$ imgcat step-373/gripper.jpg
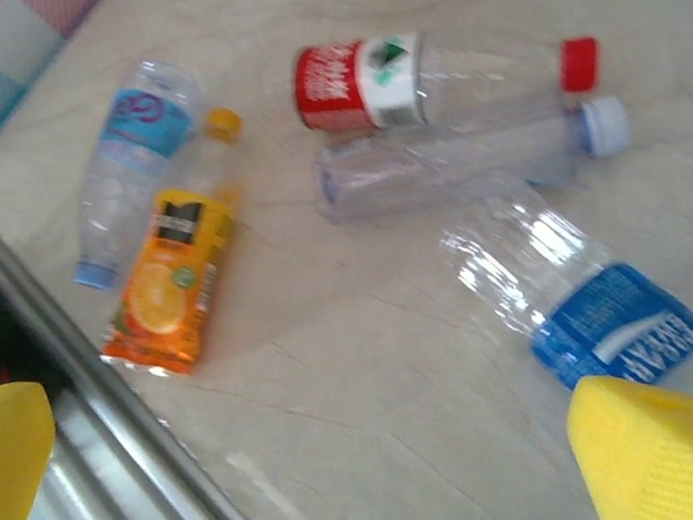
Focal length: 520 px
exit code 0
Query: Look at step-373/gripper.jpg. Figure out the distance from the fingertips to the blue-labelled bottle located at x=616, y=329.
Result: Something like 18.4 cm.
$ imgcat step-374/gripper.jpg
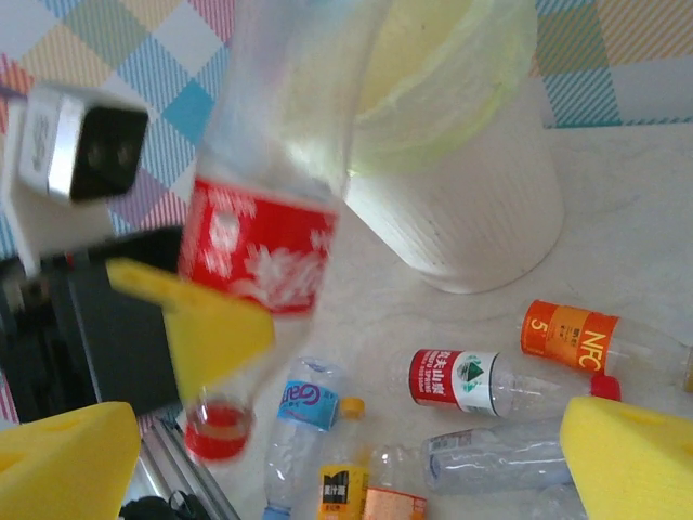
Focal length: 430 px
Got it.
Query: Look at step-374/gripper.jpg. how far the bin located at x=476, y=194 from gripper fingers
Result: My estimate: 35.8 cm.
